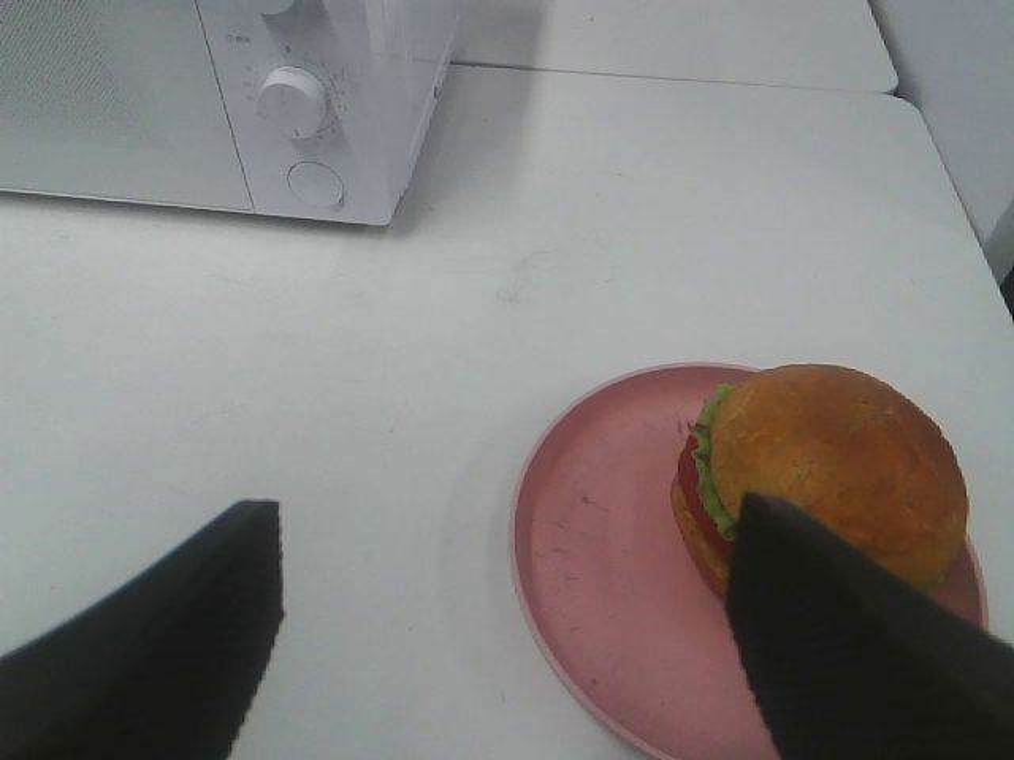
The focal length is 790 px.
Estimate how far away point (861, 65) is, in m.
0.713
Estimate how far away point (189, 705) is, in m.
0.088
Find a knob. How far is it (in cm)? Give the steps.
Position in the image: (293, 103)
Endpoints: (274, 126), (315, 76)
Apparent span = sqrt((315 - 274)^2 + (126 - 76)^2) = 65 px
Actual span: about 3.8 cm
Distance from the camera = focal length * actual span / apparent span = 790 * 3.8 / 65 = 46.2 cm
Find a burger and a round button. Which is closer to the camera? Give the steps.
Burger: at (821, 436), depth: about 31.4 cm
Round button: at (314, 182), depth: about 50.8 cm
Comparison: 31.4 < 50.8
Answer: burger
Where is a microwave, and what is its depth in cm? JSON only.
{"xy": [247, 106], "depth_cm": 47.2}
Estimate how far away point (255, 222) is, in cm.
55.5
